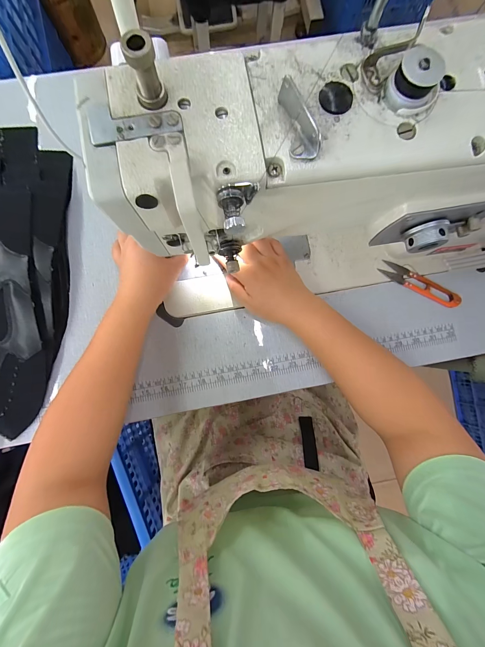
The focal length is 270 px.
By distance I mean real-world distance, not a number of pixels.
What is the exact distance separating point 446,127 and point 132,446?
68.2 cm

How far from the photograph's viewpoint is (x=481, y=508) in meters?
0.227

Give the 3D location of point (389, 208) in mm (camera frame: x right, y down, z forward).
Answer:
(129, -101, 240)

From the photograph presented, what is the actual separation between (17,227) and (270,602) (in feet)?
1.595

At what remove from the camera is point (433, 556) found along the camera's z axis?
214mm

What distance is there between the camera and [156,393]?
0.370 metres

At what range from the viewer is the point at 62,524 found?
220 millimetres

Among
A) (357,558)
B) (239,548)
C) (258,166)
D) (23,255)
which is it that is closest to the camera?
(258,166)

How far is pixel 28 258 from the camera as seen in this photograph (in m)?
0.351

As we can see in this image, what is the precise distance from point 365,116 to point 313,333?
0.713 ft

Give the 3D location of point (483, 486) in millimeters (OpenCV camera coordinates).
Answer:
(216, 146, 244)

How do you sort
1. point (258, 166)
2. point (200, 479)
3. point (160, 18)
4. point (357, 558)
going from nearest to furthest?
point (258, 166), point (357, 558), point (200, 479), point (160, 18)

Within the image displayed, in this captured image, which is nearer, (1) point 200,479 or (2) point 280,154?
(2) point 280,154

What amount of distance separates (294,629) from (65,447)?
0.236 meters

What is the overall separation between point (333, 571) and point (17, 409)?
0.394m

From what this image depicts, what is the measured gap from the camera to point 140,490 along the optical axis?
0.554 metres

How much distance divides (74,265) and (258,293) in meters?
0.267

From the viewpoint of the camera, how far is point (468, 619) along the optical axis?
173mm

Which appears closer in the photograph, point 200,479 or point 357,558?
point 357,558

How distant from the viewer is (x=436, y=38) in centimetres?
17.5

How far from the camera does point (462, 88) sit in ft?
0.570

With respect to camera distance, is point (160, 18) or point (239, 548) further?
point (160, 18)

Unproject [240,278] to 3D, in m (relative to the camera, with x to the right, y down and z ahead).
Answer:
(-0.002, -0.058, 0.359)
